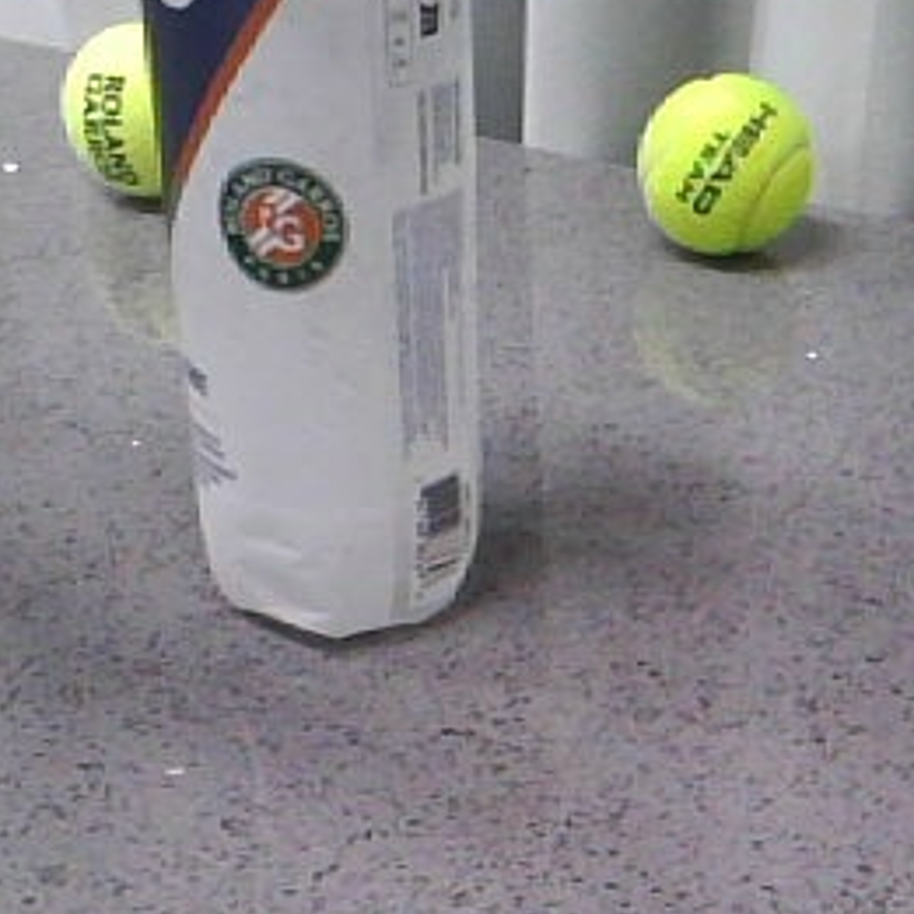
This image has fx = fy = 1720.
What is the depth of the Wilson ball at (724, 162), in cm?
61.8
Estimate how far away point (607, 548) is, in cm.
49.0
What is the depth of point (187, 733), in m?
0.415
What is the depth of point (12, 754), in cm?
40.8
